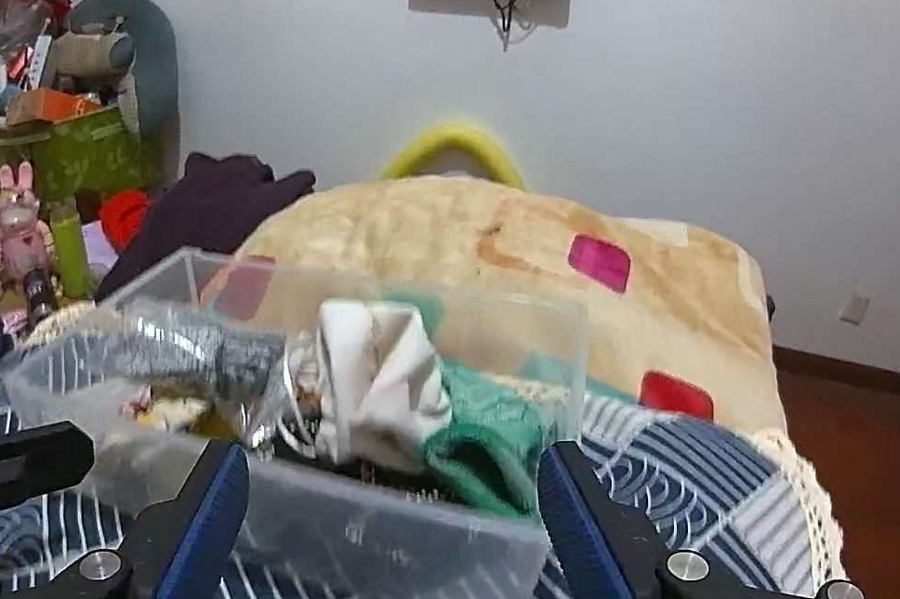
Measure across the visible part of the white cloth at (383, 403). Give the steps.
Physical span ≈ 7.1 cm
Edge pixels: (382, 466), (385, 301)
Span in pixels = √((385 − 382)² + (466 − 301)²) = 165 px
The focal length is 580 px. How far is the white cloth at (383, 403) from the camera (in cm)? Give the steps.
Distance from the camera = focal length × physical span ÷ span in pixels = 580 × 7.1 ÷ 165 = 25.0 cm
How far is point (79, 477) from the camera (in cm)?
13.6
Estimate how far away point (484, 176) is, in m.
1.496
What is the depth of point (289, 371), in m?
0.277
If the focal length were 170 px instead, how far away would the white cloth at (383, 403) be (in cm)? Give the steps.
Distance from the camera = focal length × physical span ÷ span in pixels = 170 × 7.1 ÷ 165 = 7.3 cm
